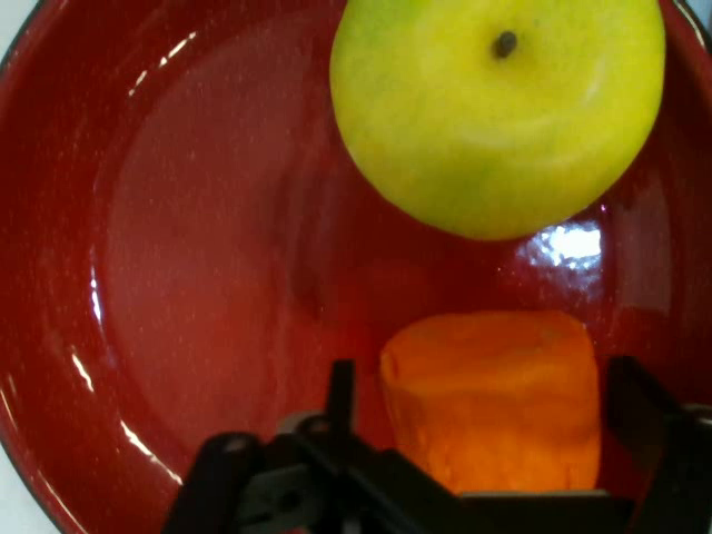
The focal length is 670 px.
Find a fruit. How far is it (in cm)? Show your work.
Position in the image: (491, 116)
Opposite edges: (336, 119), (654, 119)
Size in the image = 654 - 336 = 318 px
Actual size ≈ 8.5 cm
Distance from the camera = focal length × actual size / size in the image = 670 × 8.5 / 318 = 17.9 cm
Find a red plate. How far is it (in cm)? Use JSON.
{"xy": [201, 250], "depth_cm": 23.9}
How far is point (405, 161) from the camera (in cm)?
18.1
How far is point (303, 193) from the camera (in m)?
0.232
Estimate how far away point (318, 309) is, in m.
0.234
